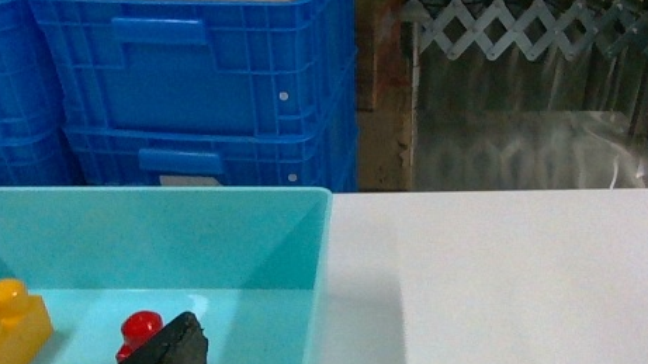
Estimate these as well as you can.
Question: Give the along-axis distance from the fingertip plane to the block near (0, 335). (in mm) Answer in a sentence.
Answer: Looking down the gripper's axis, the fingertips are behind the block near (0, 335) by 208 mm.

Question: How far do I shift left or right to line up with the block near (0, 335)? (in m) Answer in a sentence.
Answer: The left-right offset of the block near (0, 335) with respect to the end effector is 0.278 m left.

